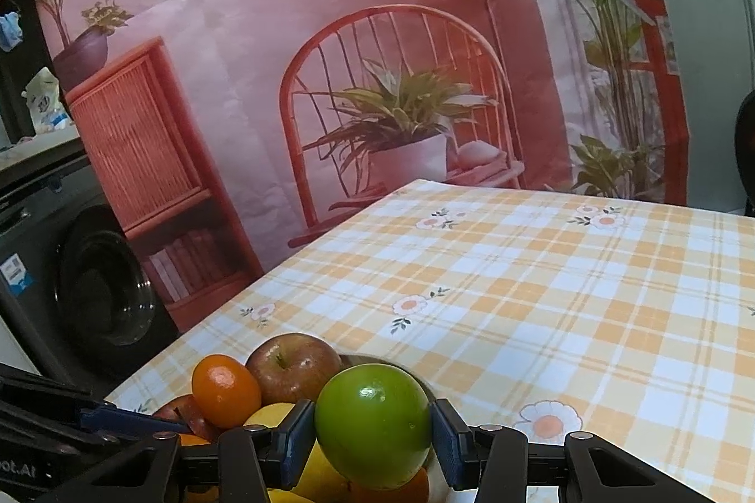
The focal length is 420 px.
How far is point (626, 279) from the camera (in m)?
0.290
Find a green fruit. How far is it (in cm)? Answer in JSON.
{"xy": [371, 411], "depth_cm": 12.4}
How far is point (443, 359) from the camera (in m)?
0.288
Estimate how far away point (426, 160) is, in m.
0.688
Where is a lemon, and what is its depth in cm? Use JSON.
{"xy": [319, 484], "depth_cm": 18.5}
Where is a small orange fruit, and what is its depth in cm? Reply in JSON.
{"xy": [226, 394], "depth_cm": 20.5}
